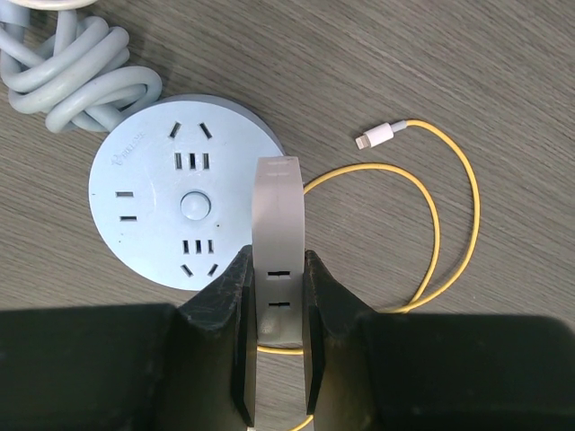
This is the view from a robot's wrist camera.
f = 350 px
Please compare the surface at x=119, y=61 and the surface at x=285, y=307 and say which is nearer to the camera.
Answer:
the surface at x=285, y=307
distance camera the surface at x=239, y=205
Use cm.
Answer:
about 17.3 centimetres
distance the surface at x=119, y=61 and the surface at x=285, y=307
Use cm.
Answer:
about 12.6 centimetres
